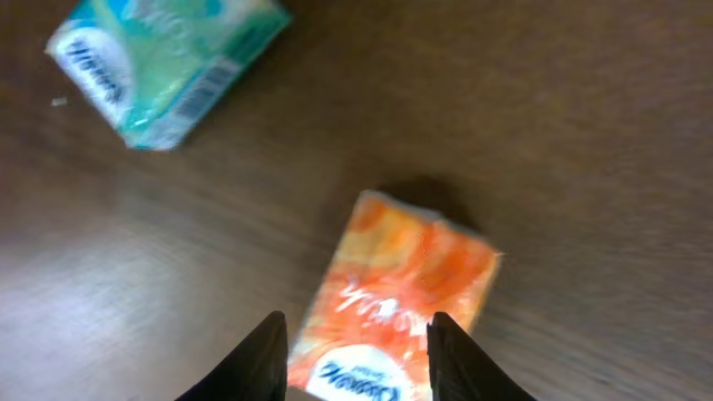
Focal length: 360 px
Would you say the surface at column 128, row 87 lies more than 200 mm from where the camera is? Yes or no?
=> no
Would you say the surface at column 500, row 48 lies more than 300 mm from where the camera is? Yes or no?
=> no
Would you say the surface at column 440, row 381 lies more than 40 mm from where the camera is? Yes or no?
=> yes
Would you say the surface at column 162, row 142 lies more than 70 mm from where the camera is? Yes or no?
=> yes
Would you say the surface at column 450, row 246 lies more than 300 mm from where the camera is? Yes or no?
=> no
